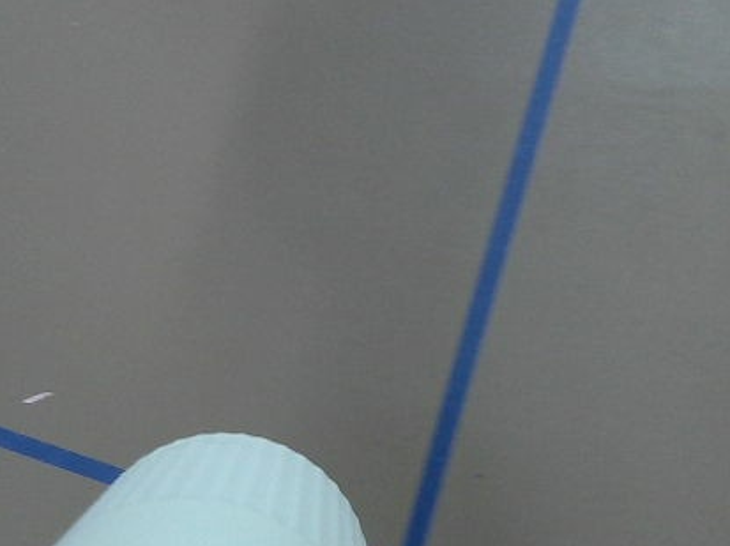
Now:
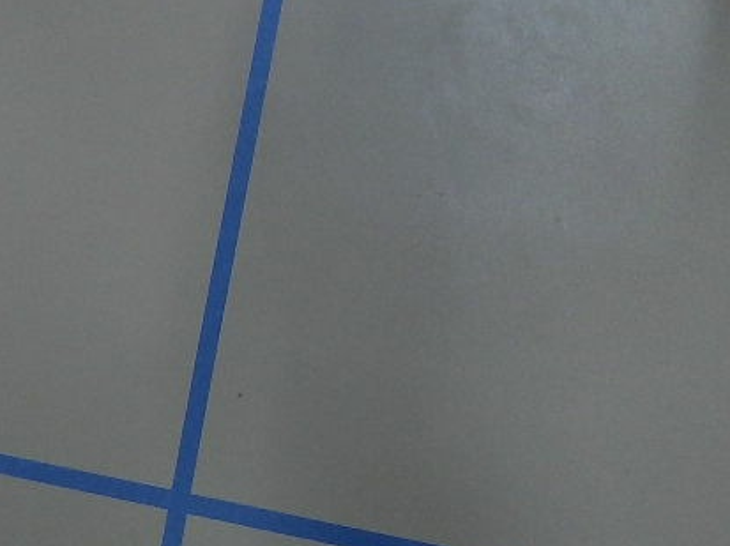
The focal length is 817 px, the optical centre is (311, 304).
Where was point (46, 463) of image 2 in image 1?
hidden
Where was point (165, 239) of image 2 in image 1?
[413, 301]
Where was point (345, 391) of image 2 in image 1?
[596, 488]
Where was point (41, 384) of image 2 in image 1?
[264, 435]
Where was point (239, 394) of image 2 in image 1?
[478, 475]
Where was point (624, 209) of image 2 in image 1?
out of view
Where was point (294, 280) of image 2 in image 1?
[551, 362]
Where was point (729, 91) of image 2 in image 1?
out of view
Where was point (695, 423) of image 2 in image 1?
out of view
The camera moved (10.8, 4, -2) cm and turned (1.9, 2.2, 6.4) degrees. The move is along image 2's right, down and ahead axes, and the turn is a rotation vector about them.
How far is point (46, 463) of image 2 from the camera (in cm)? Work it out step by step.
Same point in image 1: hidden, so can't triangulate
Depth ≈ 41.5 cm
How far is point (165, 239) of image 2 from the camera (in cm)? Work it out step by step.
Same point in image 1: (413, 301)
Lens distortion: small
Corrected for the turn = (413, 301) rotated by (-1.9, -2.2, -6.4) degrees = (382, 318)
Parallax in x = 382 − 165 = 217 px
Pixels from centre = 382 − 311 = 71 px
Depth = (focal length × move right − pixels from centre × move ahead) / parallax = (817 × 10.8 − 71 × (-2)) / 217 = (8823.6 − (-142)) / 217 = 8965.6 / 217 = 41.3 cm
